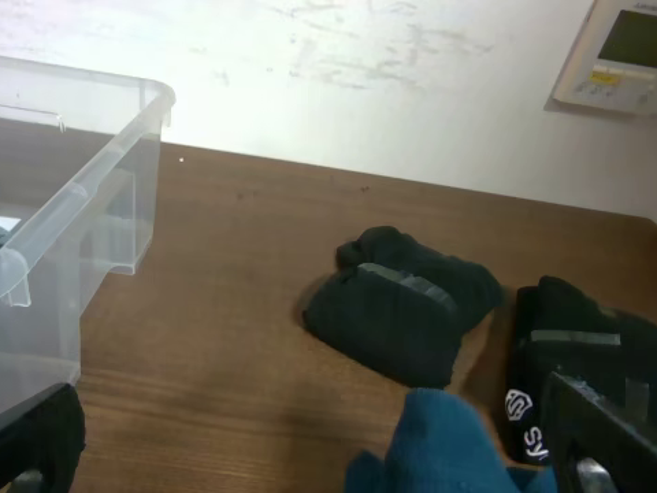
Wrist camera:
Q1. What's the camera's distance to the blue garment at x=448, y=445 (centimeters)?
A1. 16.3 centimeters

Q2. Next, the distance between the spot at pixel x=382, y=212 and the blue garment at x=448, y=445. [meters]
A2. 0.401 meters

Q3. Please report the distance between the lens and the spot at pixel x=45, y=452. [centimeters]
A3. 7.5 centimeters

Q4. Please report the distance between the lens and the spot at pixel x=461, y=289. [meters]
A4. 0.375 meters

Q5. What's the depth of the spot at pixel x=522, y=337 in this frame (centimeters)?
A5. 36.9 centimeters

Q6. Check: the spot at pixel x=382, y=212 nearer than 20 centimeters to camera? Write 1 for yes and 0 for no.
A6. 0

